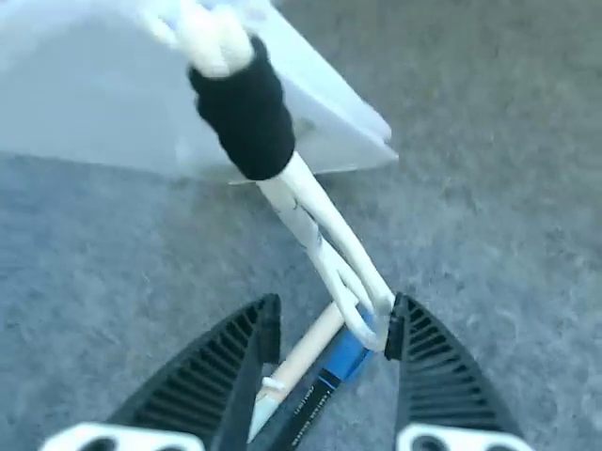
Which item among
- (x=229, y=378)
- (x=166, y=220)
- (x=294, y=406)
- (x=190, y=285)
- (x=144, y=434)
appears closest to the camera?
(x=144, y=434)

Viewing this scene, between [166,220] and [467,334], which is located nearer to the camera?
[467,334]

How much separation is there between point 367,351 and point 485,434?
14.7cm

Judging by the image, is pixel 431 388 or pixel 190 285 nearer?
pixel 431 388

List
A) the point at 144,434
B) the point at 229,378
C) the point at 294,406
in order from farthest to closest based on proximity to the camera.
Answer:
the point at 294,406 > the point at 229,378 > the point at 144,434

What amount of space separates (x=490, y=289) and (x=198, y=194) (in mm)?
199

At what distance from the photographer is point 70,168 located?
340mm

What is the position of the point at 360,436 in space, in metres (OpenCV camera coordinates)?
(0.024, 0.101, 0.205)

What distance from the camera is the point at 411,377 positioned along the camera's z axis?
3.64 inches

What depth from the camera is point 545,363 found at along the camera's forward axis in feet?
0.681

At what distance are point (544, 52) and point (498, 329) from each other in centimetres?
22.0

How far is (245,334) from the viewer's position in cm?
10.9

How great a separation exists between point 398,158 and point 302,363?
14.9 centimetres

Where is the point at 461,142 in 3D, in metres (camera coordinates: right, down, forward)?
(0.101, -0.056, 0.286)

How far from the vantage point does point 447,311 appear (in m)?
0.229

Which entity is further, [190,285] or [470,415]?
[190,285]

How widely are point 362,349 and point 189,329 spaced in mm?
103

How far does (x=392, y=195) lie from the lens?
273 millimetres

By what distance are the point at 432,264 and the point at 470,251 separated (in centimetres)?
2.3

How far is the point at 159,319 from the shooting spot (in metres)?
0.256

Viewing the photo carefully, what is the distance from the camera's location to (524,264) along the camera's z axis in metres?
0.235

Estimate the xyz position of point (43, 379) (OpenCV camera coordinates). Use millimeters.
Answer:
(-158, 90, 249)

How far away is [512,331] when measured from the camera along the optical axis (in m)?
0.218
